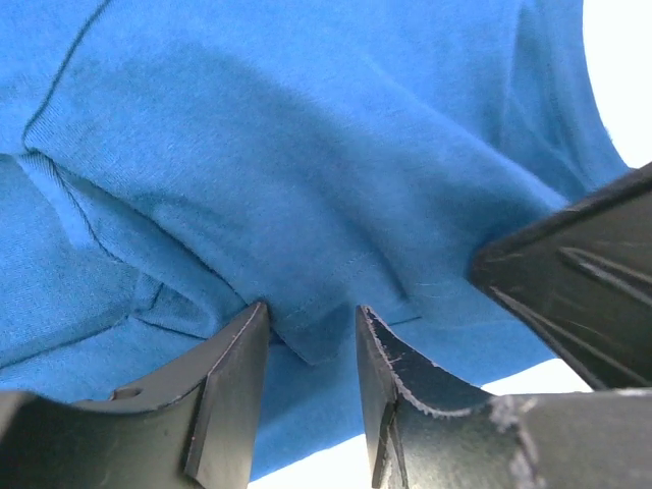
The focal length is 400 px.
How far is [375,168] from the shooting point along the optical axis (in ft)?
0.427

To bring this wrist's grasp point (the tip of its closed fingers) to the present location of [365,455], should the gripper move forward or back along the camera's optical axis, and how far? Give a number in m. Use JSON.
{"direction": "forward", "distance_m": 0.038}

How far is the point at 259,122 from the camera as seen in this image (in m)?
0.127

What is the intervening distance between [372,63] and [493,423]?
0.412 ft

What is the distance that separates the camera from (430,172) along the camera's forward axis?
13.1 cm

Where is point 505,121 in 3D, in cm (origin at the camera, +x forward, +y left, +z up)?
(17.3, -7.6, 5.5)

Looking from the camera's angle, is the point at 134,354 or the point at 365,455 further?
the point at 365,455

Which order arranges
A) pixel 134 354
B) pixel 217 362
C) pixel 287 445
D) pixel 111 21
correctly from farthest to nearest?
pixel 287 445 > pixel 134 354 > pixel 111 21 > pixel 217 362

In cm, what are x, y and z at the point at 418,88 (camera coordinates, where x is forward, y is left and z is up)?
(15.2, -3.3, 6.2)

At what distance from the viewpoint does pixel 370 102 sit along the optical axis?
127 mm

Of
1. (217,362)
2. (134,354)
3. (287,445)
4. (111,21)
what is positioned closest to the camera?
(217,362)

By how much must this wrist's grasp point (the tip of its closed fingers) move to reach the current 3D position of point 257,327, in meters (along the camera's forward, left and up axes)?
(-0.025, 0.015, 0.000)

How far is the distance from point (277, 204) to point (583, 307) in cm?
9.5

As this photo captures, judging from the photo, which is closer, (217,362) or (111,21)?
(217,362)

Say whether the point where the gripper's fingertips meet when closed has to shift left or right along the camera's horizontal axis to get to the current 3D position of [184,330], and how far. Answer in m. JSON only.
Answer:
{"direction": "left", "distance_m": 0.043}

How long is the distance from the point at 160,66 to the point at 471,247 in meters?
0.115

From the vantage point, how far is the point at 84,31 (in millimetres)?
110

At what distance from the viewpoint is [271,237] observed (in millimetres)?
139

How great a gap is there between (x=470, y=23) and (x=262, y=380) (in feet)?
0.516

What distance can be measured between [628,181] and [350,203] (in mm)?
78

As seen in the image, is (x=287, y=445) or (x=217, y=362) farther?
(x=287, y=445)

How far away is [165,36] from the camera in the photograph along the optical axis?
11.3 centimetres

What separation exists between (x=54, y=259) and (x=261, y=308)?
0.071 meters

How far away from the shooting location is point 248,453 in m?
0.108

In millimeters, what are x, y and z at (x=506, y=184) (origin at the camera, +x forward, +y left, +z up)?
(131, -58, 21)

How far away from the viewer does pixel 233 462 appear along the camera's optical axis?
0.297ft

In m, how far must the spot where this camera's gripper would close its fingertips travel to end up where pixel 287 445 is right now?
0.063
